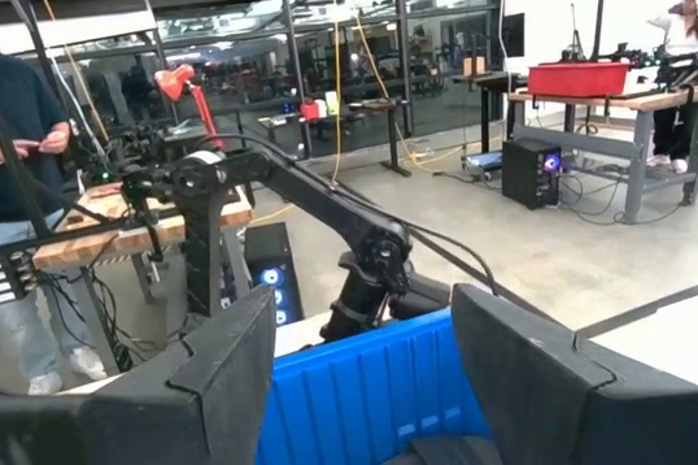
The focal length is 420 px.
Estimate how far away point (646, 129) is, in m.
2.689
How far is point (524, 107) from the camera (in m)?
3.543
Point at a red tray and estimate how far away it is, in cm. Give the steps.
Location: (576, 78)
Edge pixels: (528, 79), (624, 79)
Size in pixels = 624 - 528 = 96 px
True size ≈ 64.8 cm
Depth = focal length * true size / size in pixels = 420 * 64.8 / 96 = 283.5 cm
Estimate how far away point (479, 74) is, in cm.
386.2
